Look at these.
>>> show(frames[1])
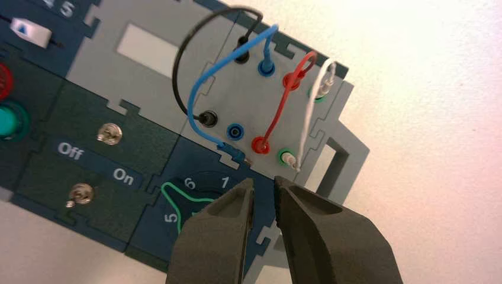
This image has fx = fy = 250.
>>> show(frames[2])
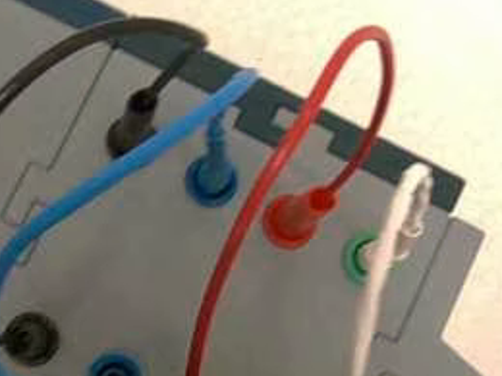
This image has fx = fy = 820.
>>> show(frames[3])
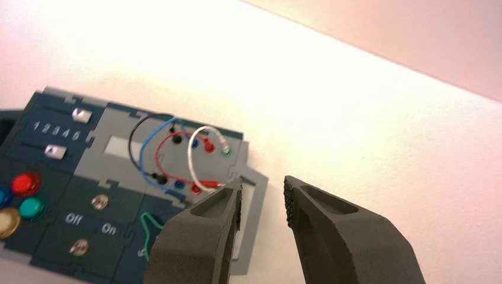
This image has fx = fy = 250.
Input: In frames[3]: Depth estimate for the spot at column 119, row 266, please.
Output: 28.5 cm.
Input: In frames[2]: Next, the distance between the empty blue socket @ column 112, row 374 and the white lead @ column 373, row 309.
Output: 6.5 cm.
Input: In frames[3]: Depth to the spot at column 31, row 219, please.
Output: 30.1 cm.
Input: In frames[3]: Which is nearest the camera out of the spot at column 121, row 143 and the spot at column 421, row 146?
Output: The spot at column 121, row 143.
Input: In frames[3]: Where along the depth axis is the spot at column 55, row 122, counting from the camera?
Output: 34.4 cm.
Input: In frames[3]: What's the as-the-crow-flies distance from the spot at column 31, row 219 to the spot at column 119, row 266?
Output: 12.4 cm.
